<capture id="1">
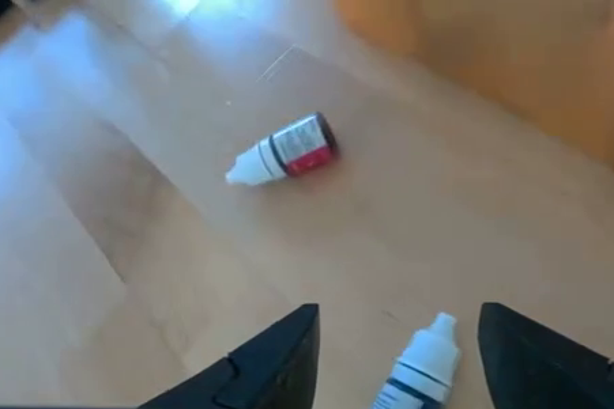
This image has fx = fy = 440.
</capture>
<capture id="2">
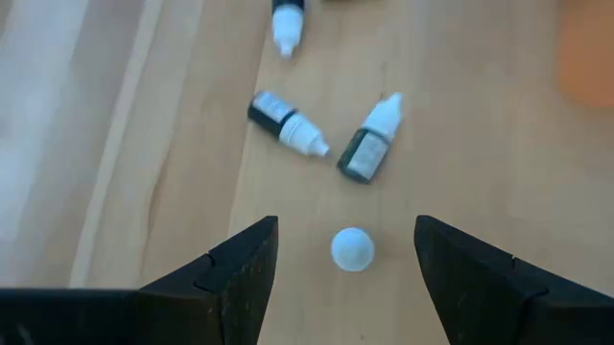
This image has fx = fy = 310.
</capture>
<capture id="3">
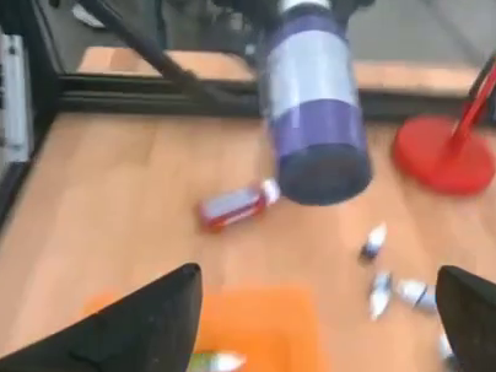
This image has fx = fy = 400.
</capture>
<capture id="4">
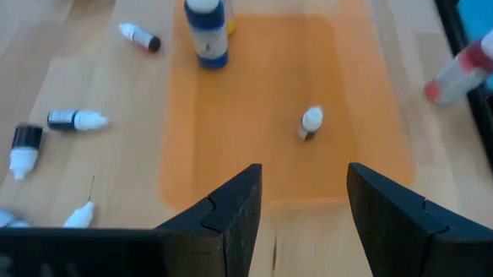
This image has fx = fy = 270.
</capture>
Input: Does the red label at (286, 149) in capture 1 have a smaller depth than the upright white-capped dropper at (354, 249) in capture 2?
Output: no
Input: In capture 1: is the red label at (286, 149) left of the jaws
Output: yes
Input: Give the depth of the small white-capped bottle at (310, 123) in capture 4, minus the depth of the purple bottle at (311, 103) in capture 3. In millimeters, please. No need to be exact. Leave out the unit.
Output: 114
